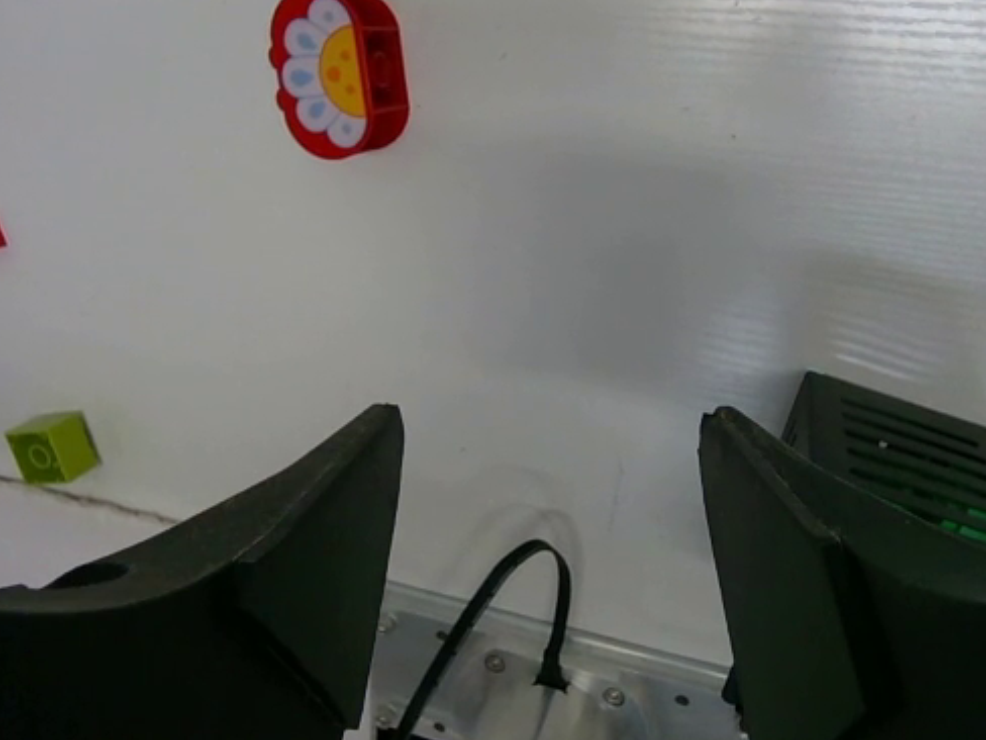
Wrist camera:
what depth is the green brick at (53, 447) at

It's roughly 41.0 centimetres from the lens.

side-to-side offset of the green brick at (53, 447) from fingertips

26.2 centimetres to the left, approximately.

